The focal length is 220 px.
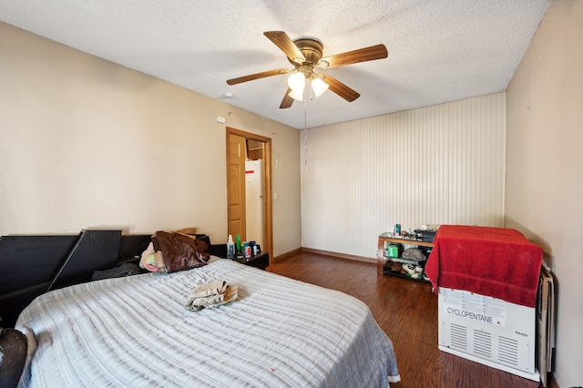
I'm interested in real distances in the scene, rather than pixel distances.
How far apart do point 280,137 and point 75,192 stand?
2.91 metres

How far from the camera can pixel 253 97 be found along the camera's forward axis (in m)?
2.85

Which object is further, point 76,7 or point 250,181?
point 250,181

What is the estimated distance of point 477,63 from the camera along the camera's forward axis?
6.91 feet

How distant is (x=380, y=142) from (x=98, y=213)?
377 cm

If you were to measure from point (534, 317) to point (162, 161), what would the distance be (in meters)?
3.37

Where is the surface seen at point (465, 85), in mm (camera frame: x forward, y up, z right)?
(2570, 1272, 2039)

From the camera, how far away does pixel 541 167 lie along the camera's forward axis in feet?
5.31

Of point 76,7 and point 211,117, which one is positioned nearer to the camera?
point 76,7

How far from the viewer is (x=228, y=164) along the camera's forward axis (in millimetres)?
3096

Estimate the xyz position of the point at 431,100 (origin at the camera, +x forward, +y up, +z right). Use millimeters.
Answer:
(3029, 1286, 1926)

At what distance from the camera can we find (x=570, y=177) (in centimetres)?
123

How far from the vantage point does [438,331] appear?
1891 millimetres

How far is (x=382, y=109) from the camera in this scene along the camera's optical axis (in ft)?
11.1

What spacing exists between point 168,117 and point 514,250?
3273 millimetres

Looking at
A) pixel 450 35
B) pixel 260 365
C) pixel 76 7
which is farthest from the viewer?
pixel 450 35

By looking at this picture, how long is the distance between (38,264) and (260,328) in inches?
70.8

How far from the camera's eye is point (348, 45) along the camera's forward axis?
182cm

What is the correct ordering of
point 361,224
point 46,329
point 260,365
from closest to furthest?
point 260,365 < point 46,329 < point 361,224

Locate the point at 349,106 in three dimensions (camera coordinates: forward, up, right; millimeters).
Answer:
(3195, 1277, 841)

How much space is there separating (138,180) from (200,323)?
5.51 ft

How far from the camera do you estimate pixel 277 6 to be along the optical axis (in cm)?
143

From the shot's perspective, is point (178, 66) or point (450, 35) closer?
point (450, 35)
